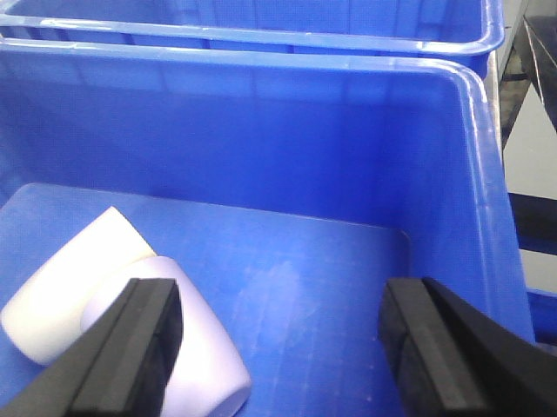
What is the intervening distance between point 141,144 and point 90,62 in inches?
3.12

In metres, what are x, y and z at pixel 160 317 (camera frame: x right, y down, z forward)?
(-0.028, 0.030, 0.103)

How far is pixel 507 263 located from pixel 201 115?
0.238 meters

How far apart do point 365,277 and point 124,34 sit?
27.8 centimetres

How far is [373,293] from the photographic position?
343mm

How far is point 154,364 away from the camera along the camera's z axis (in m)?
0.093

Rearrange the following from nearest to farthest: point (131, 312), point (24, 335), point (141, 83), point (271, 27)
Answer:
point (131, 312) → point (24, 335) → point (141, 83) → point (271, 27)

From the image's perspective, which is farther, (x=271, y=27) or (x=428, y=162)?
(x=271, y=27)

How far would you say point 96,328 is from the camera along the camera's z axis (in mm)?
97

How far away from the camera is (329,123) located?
31.4 centimetres

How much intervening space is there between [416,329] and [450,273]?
0.479 feet

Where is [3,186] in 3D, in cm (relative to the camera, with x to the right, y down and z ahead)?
(-27.4, -0.7, 43.1)

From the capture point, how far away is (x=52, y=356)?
296 millimetres

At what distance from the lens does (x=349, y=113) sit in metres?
0.304

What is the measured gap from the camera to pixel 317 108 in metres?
0.306

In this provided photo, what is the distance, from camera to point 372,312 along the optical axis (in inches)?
13.08

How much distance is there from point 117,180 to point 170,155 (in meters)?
0.077

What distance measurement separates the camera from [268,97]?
30.9 centimetres

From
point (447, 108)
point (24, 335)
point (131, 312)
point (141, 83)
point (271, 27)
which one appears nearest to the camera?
point (131, 312)

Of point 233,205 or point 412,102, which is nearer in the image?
point 412,102

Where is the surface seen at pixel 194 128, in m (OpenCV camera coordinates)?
(-0.068, -0.052, 0.346)

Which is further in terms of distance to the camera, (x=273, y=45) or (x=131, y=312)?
(x=273, y=45)

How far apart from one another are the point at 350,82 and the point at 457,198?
0.351ft
